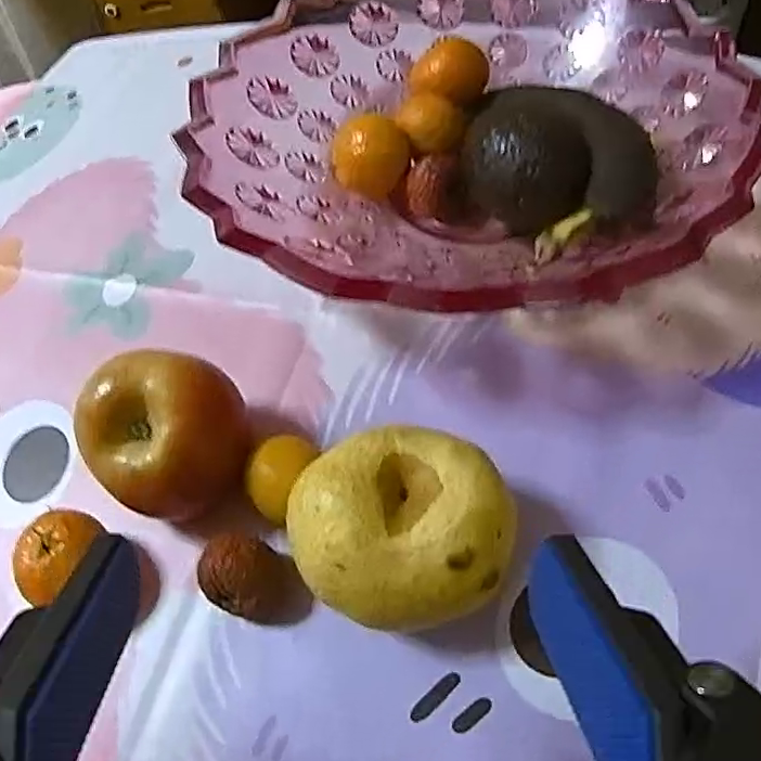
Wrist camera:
- Scanning the picture right to left like Arabic text, which would you reach first, the red apple or the yellow pear?
(A) the yellow pear
(B) the red apple
- A
- If a claw at its widest opening fit the yellow pear with no room to spare, could it pick up the brown lychee?
(A) no
(B) yes
- B
- If a gripper carried one of them right in front of its camera, which would leave less of the scene visible, the brown lychee or the yellow pear?
(A) the brown lychee
(B) the yellow pear
- B
- If columns are counted from the image's left edge, is the avocado's column number minus the brown lychee's positive or negative?
(A) positive
(B) negative
- A
- To pass between the brown lychee and the mandarin located at [55, 553] without going around either, which side of the mandarin located at [55, 553] should the fingers skim past, right or left?
(A) left
(B) right
- B
- If y coordinates were measured upward from the bottom edge of the photo, which of the avocado or the yellow pear would have the larger y?
(A) the avocado
(B) the yellow pear
- A
